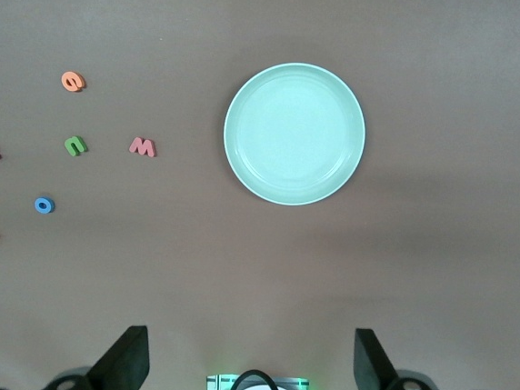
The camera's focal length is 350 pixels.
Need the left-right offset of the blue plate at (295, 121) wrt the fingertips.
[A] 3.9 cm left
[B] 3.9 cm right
B
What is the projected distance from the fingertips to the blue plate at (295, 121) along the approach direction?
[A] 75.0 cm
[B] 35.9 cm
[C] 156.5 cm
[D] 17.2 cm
B
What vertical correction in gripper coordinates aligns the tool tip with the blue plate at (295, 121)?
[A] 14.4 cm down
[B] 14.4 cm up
B
